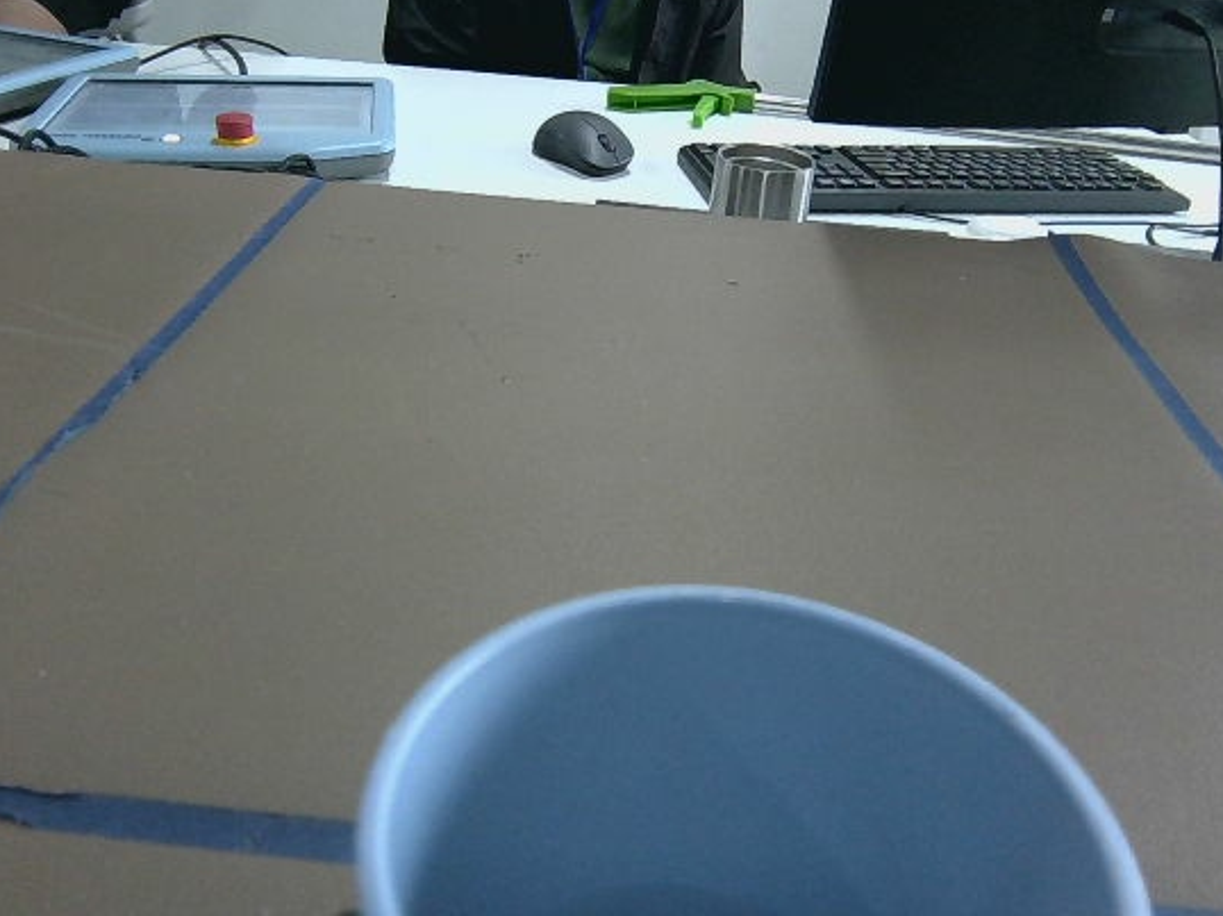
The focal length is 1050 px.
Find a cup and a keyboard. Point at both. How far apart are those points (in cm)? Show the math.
Cup: at (760, 178), depth: about 59.3 cm
Keyboard: at (896, 176), depth: about 93.0 cm
Gap in the image plane: about 18.3 cm
Depth gap = 93.0 - 59.3 = 33.7 cm
Straight-line distance = sqrt(gap in the image plane^2 + depth gap^2) = sqrt(18.3^2 + 33.7^2) = 38.3 cm
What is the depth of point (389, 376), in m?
0.398
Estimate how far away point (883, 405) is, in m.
0.406
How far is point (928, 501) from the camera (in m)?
0.350
